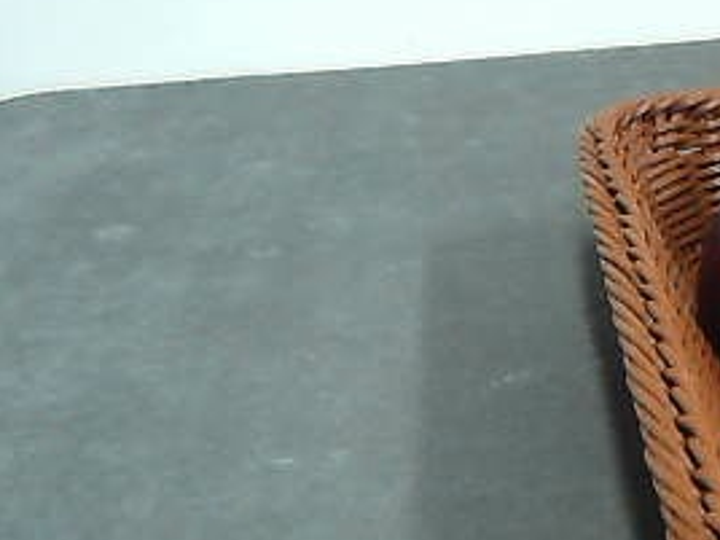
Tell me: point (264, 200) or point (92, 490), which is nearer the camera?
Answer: point (92, 490)
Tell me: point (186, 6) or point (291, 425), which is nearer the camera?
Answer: point (291, 425)
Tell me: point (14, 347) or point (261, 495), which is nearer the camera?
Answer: point (261, 495)
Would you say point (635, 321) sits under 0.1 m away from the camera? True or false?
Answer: false
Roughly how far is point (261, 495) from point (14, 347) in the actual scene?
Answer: 0.143 m
